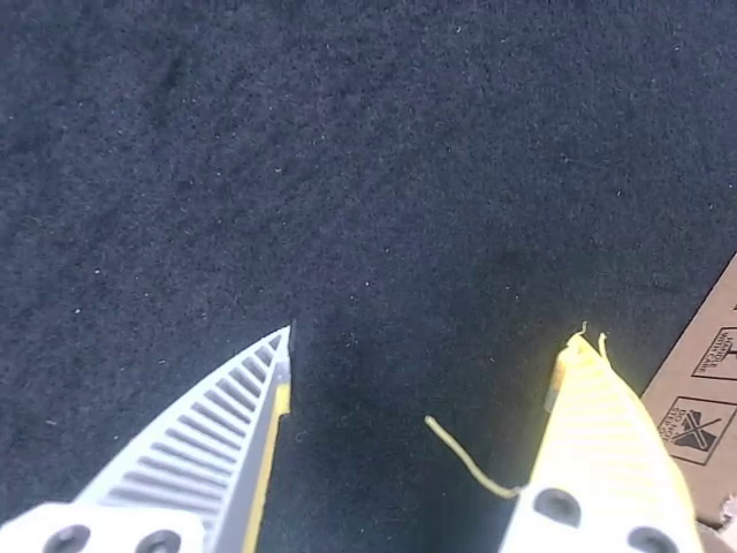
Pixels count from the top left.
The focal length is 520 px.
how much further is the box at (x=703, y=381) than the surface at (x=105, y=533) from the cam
That's about 9.5 cm.
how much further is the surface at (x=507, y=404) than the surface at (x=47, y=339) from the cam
That's about 3.0 cm.
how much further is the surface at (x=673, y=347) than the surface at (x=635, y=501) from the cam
That's about 11.3 cm.
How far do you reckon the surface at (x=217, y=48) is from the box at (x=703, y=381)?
Around 17.9 cm, point to point.
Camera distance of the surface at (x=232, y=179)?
16.0 cm, roughly.
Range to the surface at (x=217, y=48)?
Close to 16.2 cm.
